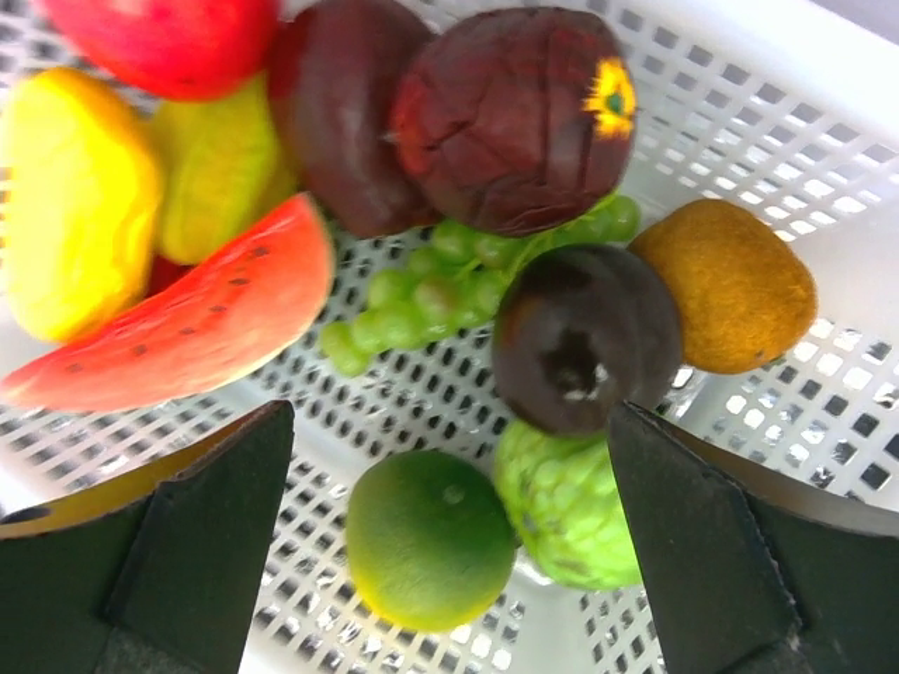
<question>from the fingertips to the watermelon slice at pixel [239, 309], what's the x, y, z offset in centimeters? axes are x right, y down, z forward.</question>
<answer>[-9.0, -3.4, 8.4]</answer>
